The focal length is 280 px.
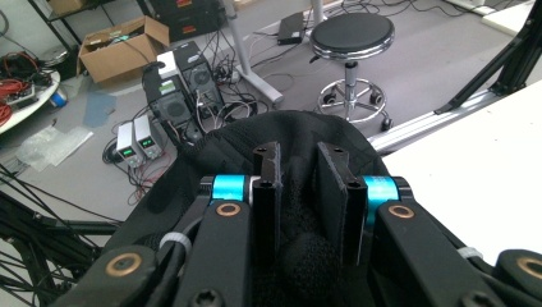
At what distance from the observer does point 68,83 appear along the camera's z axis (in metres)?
2.279

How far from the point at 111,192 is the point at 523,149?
5.086ft

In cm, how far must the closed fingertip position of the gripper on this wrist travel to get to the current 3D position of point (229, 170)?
4.6

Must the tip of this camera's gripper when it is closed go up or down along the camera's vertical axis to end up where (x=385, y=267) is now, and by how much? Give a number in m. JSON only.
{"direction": "down", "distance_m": 0.020}

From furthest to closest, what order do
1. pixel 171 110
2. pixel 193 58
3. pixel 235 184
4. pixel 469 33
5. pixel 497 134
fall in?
pixel 469 33, pixel 193 58, pixel 171 110, pixel 497 134, pixel 235 184

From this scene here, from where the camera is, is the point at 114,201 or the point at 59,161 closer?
the point at 114,201

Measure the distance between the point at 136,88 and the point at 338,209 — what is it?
2.237m

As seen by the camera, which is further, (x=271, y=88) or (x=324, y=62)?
(x=324, y=62)

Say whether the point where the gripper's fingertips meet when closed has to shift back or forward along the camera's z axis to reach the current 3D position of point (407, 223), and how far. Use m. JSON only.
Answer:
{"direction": "back", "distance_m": 0.048}

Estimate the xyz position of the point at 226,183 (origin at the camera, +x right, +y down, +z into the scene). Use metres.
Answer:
(-0.014, 0.009, 0.085)

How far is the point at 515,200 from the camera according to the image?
37.6 cm

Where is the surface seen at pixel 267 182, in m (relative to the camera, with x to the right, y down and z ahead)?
(-0.001, 0.008, 0.080)

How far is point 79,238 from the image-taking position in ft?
3.167

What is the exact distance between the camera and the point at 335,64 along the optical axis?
1774 mm

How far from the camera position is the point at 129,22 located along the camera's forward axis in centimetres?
221.7

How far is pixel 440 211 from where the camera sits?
0.385 m

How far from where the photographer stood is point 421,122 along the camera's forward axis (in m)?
1.310

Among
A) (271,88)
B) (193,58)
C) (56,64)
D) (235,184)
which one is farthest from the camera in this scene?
(56,64)

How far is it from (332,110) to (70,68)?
7.408ft

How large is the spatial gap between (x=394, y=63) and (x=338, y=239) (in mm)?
1844

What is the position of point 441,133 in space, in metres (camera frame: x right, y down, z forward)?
(0.308, -0.036, 0.499)

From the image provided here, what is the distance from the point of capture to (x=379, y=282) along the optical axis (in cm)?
6.8

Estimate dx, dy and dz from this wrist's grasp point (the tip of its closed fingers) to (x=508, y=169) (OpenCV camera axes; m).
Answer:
(0.341, 0.016, 0.294)

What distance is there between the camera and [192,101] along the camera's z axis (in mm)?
1412

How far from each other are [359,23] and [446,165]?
848 millimetres

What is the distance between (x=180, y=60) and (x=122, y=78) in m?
0.932

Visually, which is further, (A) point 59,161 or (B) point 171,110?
(A) point 59,161
